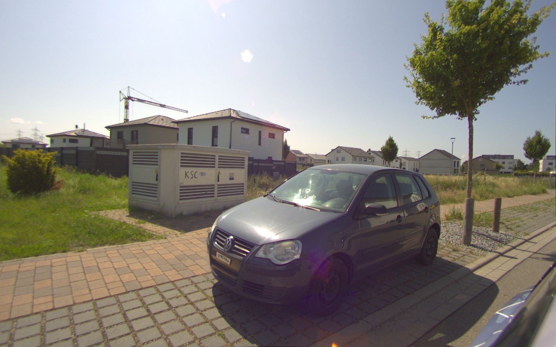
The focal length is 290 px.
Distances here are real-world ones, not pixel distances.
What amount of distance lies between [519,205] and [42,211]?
56.2ft

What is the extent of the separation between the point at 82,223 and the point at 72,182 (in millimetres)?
9447

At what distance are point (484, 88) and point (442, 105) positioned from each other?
0.99 m

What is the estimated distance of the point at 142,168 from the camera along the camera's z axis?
773cm

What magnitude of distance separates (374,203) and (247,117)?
30244 mm

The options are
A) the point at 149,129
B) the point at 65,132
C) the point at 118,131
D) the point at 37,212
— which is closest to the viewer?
the point at 37,212

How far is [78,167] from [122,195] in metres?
11.2

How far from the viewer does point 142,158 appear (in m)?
7.72

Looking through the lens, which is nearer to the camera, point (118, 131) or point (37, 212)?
point (37, 212)

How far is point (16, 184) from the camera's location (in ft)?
29.5

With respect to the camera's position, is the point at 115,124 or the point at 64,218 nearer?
the point at 64,218

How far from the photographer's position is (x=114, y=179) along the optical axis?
12598mm

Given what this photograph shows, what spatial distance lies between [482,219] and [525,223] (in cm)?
124

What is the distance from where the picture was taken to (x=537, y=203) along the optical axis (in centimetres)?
1432

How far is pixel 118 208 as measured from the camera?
7682mm

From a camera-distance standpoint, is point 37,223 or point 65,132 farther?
point 65,132

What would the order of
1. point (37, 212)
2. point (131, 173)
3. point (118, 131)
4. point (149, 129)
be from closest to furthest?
point (37, 212), point (131, 173), point (149, 129), point (118, 131)

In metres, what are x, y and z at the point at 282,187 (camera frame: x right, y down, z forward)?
(0.12, 0.25, 4.24)

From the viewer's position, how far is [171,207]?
700 centimetres

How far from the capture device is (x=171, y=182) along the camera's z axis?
703 centimetres

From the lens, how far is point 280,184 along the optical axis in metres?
4.26

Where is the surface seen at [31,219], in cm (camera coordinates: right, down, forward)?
(-478, 94, 566)

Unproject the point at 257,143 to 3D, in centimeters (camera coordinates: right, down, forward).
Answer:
(-203, -317, 3492)
